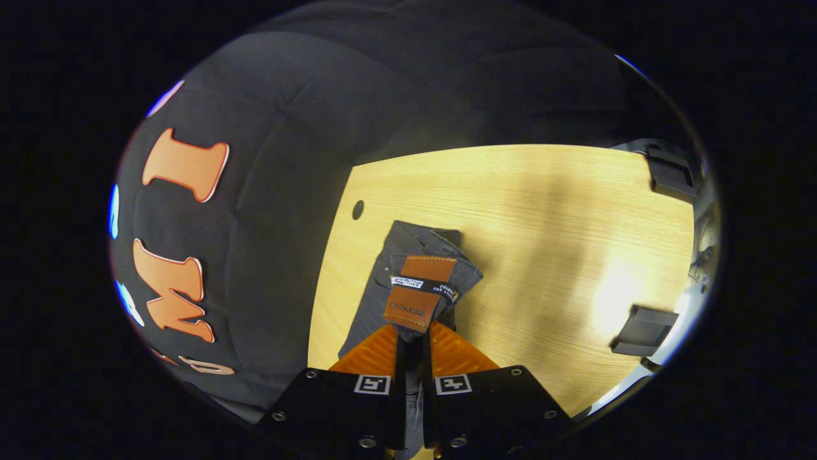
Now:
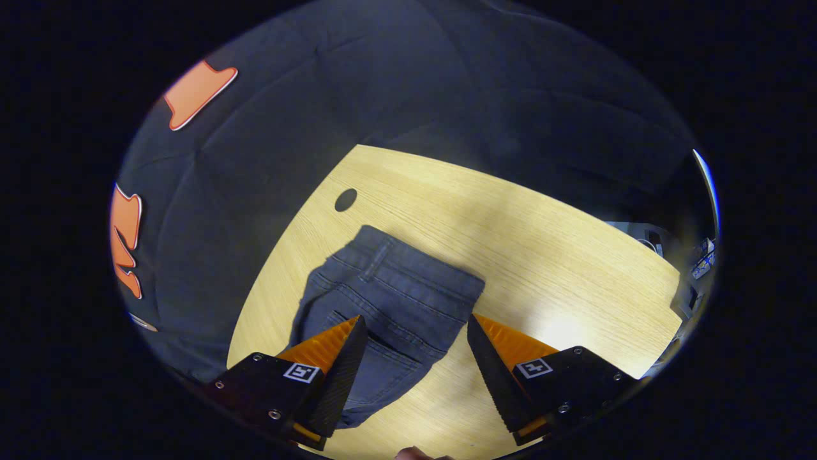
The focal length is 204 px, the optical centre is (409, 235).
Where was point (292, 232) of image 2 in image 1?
[332, 248]
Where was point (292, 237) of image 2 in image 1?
[334, 252]
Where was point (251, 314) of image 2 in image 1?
[320, 325]
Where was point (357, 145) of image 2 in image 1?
[353, 168]
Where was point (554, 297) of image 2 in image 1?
[524, 218]
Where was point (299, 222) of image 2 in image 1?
[334, 239]
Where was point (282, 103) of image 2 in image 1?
[280, 158]
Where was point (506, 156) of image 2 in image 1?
[482, 127]
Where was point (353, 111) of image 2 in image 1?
[336, 144]
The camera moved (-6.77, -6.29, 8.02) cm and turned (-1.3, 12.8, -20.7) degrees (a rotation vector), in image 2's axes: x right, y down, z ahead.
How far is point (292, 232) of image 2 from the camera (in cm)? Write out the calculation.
Same point in image 1: (332, 248)
Lens distortion: too large to triangulate
Depth ≈ 40.3 cm
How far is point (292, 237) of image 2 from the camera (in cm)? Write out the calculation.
Same point in image 1: (334, 252)
Lens distortion: too large to triangulate
Depth ≈ 39.3 cm
